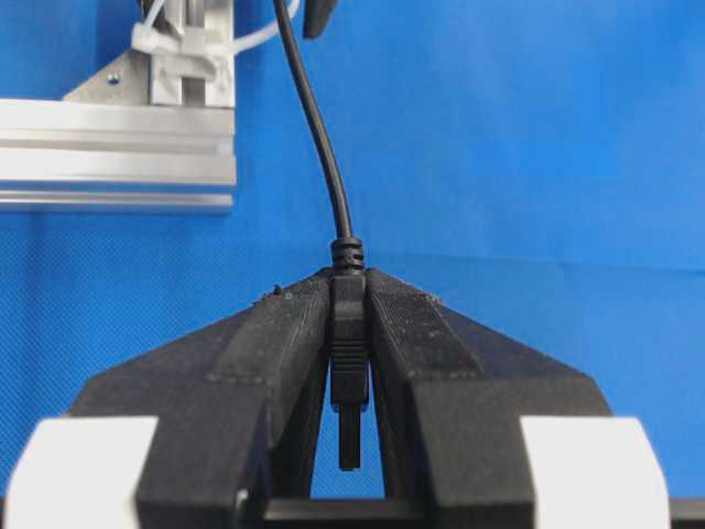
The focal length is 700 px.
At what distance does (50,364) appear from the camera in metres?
0.230

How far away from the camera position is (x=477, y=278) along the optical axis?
0.909ft

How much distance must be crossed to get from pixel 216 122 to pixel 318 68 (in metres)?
0.068

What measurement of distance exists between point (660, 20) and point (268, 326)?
328 mm

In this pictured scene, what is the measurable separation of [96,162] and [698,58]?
0.957 feet

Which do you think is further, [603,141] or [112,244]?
[603,141]

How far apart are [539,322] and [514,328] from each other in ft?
0.037

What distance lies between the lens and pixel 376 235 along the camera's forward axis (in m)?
0.273

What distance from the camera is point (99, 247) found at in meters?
0.246

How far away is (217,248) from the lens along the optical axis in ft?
0.841

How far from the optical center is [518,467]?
2.50 inches

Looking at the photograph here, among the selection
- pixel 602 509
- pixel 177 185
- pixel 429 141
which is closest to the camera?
pixel 602 509

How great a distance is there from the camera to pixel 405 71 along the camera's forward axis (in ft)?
0.991

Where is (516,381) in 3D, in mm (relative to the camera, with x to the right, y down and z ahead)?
(19, 13, 75)

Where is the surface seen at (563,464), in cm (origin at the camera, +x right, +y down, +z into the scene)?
(2.0, 1.9, 6.4)

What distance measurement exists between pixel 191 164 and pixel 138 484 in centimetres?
18.4

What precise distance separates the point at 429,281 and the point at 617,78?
5.74 inches

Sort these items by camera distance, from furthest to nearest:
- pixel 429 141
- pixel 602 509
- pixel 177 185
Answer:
pixel 429 141
pixel 177 185
pixel 602 509

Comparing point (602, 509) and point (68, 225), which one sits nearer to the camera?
point (602, 509)

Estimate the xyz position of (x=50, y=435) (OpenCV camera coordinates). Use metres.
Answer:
(-0.028, 0.017, 0.067)

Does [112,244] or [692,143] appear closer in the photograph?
[112,244]

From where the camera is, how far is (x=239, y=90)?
27.9 cm

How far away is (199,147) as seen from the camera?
24.1 centimetres
